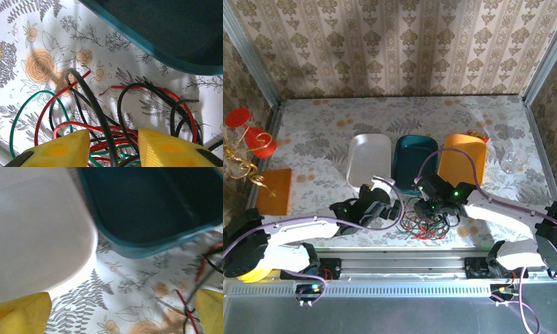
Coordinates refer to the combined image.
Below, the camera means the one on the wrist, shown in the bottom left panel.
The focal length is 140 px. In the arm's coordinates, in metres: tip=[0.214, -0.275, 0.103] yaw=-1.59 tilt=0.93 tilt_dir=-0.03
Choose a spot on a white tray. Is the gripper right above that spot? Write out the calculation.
White tray: at (37, 230)
Spot straight below the gripper: (121, 308)
Offset right in the picture ≈ -0.126 m
Offset up in the picture ≈ 0.108 m
Picture right, in the arm's axes = (cos(yaw), sin(yaw)) = (cos(-1.59), sin(-1.59)) = (-0.019, -1.000)
Picture up, in the arm's axes = (-sin(yaw), cos(yaw)) = (1.000, -0.019)
Move = offset right × picture right + offset up × picture up = -0.126 × (-0.019, -1.000) + 0.108 × (1.000, -0.019) = (0.110, 0.124) m
Goal = tip + move = (0.214, -0.275) + (0.110, 0.124) = (0.324, -0.151) m
Distance to move = √(0.110² + 0.124²) = 0.166 m
Lined up (within 0.02 m)? 0.166 ≥ 0.02, so no
